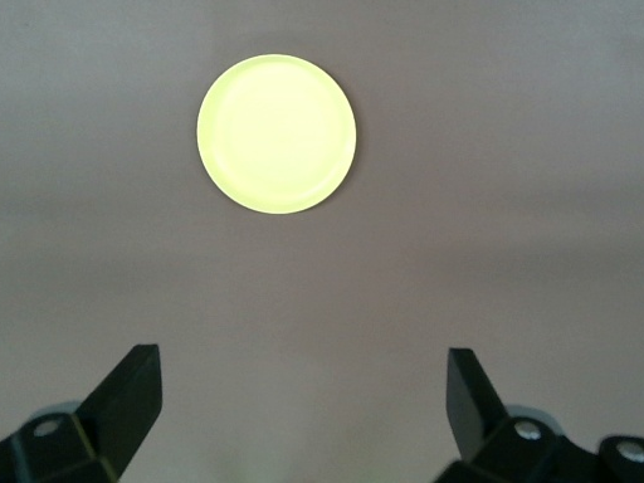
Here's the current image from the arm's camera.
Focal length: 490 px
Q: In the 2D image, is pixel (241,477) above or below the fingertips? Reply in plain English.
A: In the 2D image, pixel (241,477) is below the fingertips.
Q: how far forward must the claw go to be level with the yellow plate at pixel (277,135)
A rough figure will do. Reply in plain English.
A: About 43 cm.
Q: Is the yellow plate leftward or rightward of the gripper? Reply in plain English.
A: Hmm, left.
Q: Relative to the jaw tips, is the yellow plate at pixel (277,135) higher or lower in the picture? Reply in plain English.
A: The yellow plate at pixel (277,135) is higher in the picture.
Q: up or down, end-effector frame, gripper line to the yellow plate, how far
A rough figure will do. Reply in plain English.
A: Estimate: 7 cm up.
